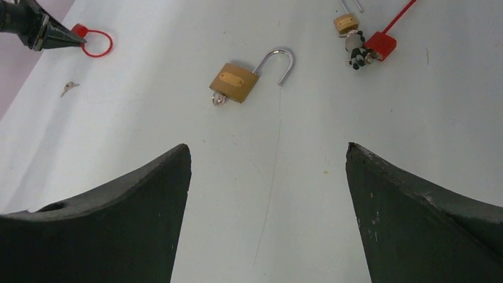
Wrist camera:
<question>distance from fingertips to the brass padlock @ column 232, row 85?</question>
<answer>33.4 centimeters.</answer>
